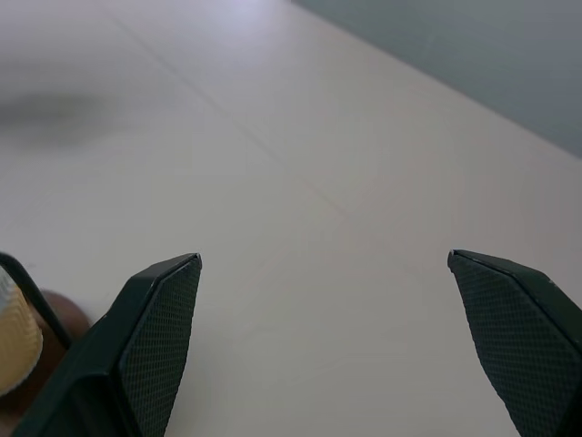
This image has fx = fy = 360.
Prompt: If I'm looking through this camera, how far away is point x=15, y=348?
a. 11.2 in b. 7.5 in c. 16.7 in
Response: b.

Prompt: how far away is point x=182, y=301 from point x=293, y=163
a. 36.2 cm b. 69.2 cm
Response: a.

